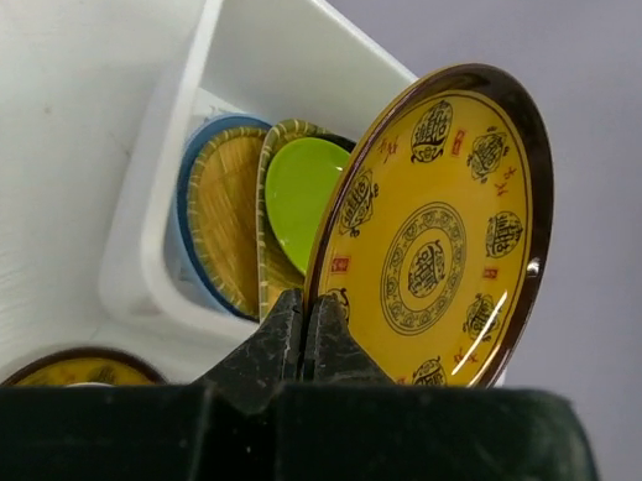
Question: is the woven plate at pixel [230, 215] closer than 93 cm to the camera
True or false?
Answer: true

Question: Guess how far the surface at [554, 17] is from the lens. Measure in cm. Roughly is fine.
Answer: I'd estimate 49 cm.

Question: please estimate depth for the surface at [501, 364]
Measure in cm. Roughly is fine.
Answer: About 22 cm.

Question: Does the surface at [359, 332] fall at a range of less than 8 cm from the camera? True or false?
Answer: false

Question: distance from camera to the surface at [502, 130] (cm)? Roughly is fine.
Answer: It's roughly 20 cm from the lens.

